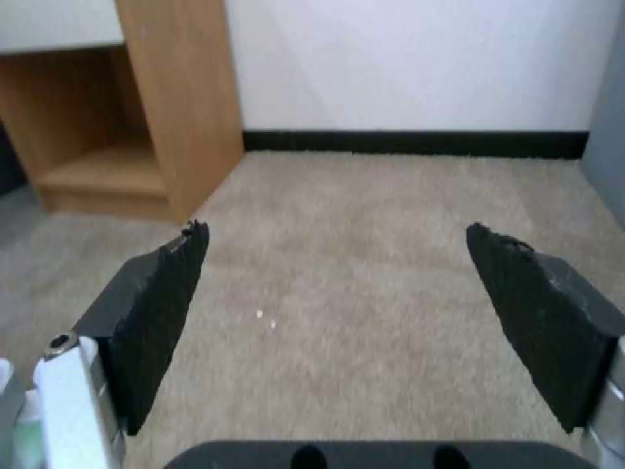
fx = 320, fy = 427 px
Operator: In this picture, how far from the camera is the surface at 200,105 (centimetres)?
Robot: It's 70.9 cm away.
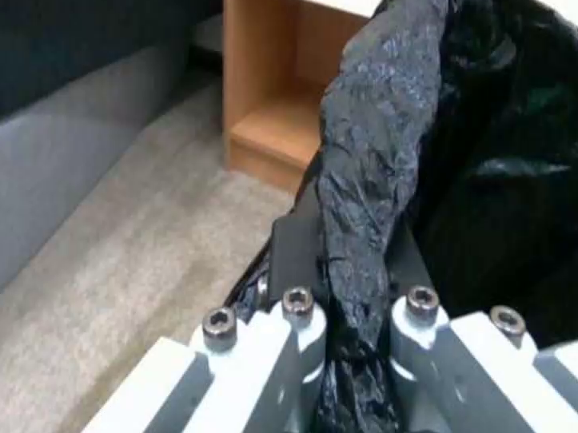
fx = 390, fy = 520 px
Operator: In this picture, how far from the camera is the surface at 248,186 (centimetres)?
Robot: It's 75.1 cm away.
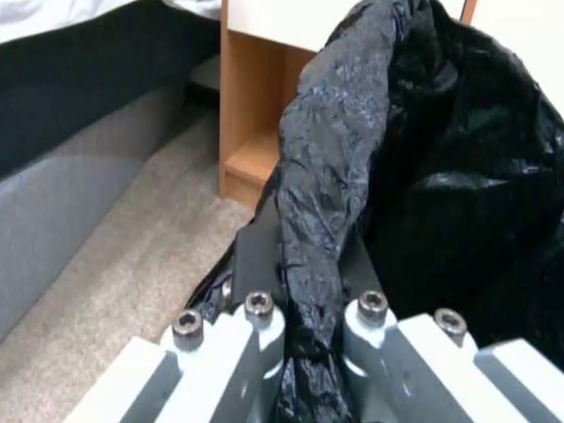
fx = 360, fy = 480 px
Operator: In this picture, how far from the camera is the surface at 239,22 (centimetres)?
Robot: It's 61.8 cm away.
